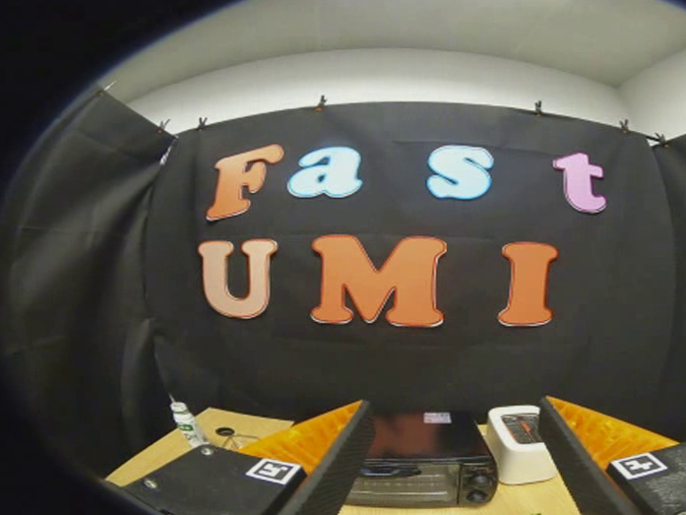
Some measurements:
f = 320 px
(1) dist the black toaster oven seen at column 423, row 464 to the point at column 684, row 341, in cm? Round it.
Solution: 93 cm
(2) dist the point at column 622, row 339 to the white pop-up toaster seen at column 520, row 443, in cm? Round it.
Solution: 55 cm
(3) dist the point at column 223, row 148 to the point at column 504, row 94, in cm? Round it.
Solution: 149 cm
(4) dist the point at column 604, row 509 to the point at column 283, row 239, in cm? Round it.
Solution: 92 cm
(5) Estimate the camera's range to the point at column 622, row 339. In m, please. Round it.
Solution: 0.63 m
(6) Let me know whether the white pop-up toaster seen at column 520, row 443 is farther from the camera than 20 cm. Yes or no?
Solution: yes
